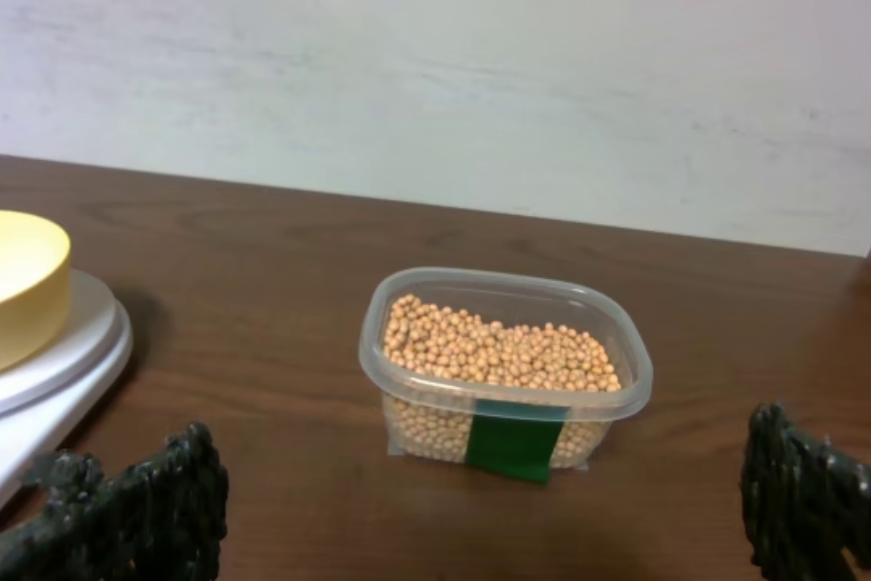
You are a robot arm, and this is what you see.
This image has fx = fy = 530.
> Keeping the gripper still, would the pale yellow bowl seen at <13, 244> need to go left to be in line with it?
no
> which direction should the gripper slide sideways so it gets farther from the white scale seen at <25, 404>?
right
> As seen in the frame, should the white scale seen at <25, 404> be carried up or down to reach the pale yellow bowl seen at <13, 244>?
up
